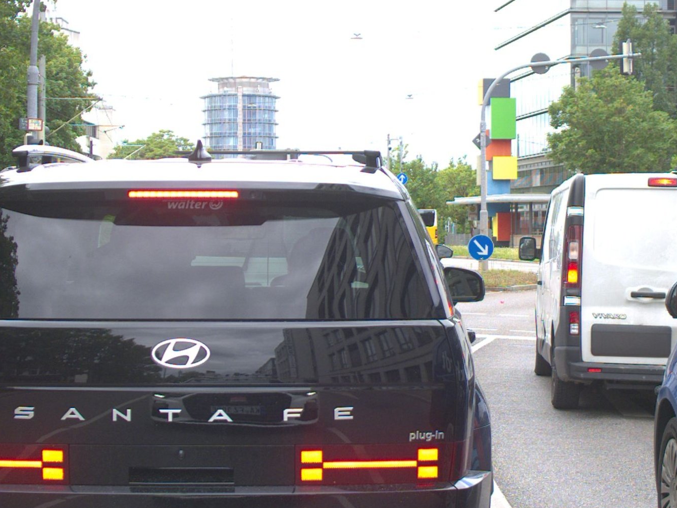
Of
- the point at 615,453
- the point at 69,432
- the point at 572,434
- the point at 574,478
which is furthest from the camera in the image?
the point at 572,434

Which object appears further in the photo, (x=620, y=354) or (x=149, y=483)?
(x=620, y=354)

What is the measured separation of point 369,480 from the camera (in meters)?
4.93

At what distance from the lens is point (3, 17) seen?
57.4 m

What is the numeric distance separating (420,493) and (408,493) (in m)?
0.05

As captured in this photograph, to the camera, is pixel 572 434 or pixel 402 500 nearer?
pixel 402 500

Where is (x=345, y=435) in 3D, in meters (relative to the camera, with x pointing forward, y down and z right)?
(4.87, 0.51, 0.02)

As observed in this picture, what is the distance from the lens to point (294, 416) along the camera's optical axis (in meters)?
4.82

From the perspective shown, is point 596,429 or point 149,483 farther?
point 596,429

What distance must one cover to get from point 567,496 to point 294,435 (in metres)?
5.22

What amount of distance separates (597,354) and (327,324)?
28.3 feet

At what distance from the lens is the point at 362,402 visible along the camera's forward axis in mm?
4918

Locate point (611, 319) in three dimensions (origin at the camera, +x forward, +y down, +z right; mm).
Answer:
(13423, 509, 2119)

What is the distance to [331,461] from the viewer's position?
4873 mm

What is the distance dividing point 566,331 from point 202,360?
996cm

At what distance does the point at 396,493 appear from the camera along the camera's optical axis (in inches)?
193

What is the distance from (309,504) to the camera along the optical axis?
489cm

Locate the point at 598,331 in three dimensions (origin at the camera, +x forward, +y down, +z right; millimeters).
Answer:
(13397, 593, 2012)

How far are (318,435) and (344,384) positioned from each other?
0.16 metres

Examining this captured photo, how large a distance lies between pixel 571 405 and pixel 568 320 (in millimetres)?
853

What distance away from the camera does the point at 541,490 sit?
32.7 feet

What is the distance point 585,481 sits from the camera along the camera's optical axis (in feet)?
34.2

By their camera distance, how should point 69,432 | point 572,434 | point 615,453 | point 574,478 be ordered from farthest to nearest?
point 572,434 > point 615,453 > point 574,478 > point 69,432
